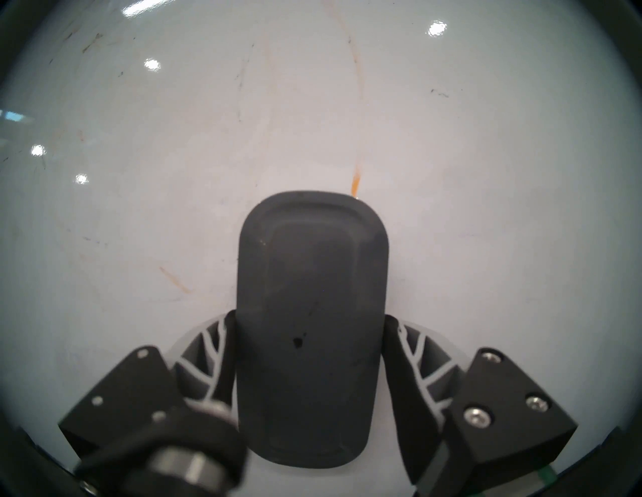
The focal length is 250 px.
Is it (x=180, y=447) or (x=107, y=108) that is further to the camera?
(x=107, y=108)

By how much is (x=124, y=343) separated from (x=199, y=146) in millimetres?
116

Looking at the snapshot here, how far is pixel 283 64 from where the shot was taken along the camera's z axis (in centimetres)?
10.8

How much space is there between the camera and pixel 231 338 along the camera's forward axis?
8.7cm

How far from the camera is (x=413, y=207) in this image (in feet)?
0.36

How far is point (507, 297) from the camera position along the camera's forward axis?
111 millimetres

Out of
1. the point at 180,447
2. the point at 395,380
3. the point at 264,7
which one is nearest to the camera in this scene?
the point at 180,447

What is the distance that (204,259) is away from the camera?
0.381 feet

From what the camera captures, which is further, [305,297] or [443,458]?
[305,297]

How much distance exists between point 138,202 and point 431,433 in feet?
0.50

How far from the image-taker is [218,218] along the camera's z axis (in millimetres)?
114

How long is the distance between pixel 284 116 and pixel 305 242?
6.3 cm

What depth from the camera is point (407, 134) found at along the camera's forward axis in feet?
0.35

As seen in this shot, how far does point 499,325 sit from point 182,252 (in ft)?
0.54

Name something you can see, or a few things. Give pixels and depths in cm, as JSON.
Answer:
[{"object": "eraser", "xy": [311, 312], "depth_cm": 9.2}]

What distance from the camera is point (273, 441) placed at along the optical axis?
9.3cm

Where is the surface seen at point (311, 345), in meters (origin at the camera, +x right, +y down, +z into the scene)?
(-0.003, 0.038, 0.093)

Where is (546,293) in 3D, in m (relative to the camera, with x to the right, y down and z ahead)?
(0.120, 0.025, 0.110)
